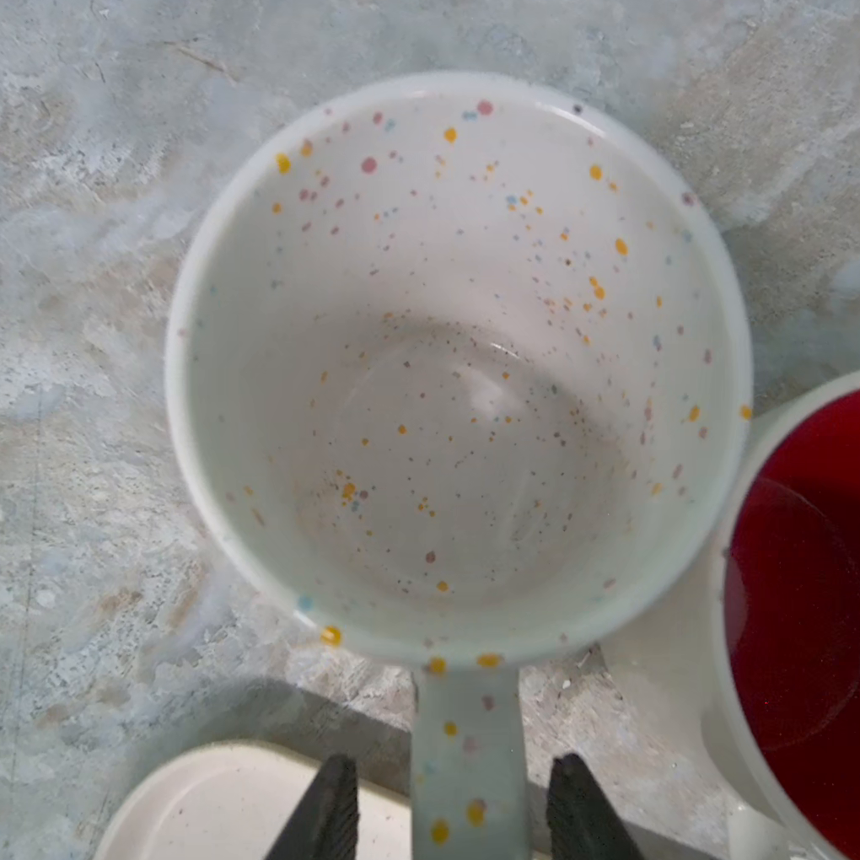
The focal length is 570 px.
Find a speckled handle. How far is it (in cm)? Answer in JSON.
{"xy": [469, 776], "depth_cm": 8.3}
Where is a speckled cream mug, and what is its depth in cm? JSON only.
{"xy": [458, 358], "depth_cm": 17.5}
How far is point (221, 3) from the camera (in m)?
0.209
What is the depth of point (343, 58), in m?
0.206
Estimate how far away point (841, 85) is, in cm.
20.7
